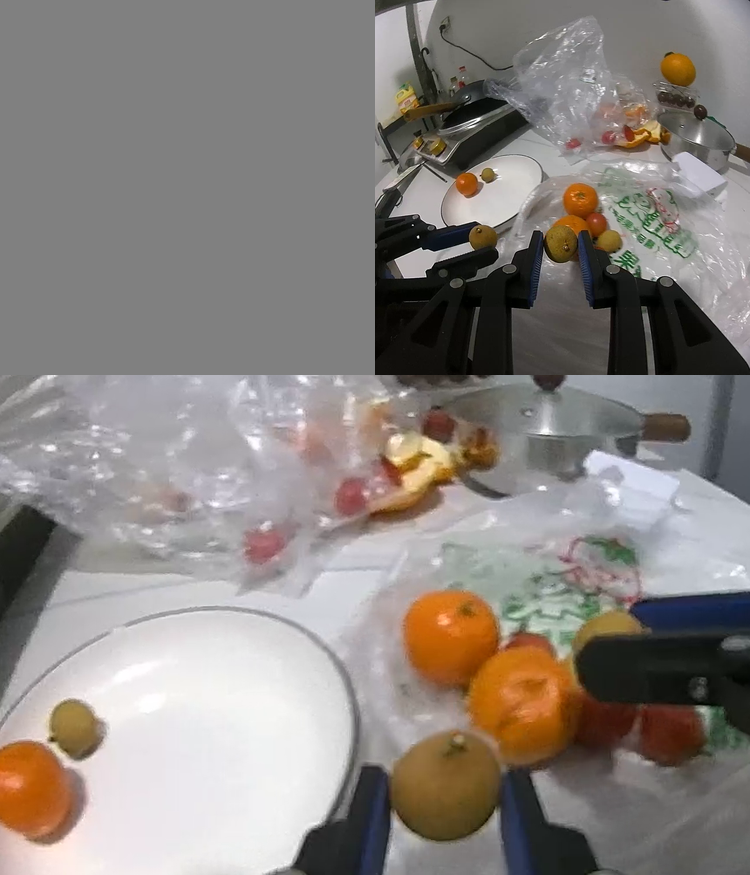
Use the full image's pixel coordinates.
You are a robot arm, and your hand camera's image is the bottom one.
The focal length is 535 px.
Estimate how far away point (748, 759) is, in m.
0.205
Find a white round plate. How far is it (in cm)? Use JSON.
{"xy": [236, 699], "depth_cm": 23.2}
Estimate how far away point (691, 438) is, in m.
0.814
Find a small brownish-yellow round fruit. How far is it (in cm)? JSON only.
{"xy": [446, 797], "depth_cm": 11.3}
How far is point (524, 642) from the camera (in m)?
0.233
